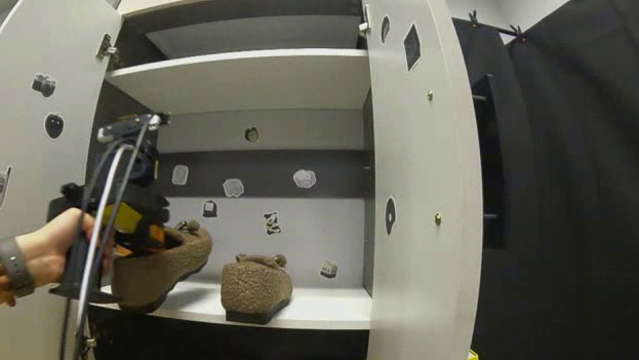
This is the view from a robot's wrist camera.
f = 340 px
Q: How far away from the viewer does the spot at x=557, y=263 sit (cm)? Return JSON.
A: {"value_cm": 70.9}
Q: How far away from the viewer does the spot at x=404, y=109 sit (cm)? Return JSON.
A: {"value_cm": 30.7}
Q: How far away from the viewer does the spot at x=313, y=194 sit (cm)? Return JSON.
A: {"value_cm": 77.9}
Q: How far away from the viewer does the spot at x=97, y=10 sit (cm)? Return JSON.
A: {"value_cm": 42.1}
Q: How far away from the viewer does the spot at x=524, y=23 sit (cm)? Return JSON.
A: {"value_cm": 130.6}
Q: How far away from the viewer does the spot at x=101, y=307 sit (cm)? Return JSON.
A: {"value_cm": 46.3}
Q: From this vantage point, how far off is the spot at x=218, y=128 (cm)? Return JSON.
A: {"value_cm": 79.8}
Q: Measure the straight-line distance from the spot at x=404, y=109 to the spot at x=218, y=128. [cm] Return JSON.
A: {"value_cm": 59.9}
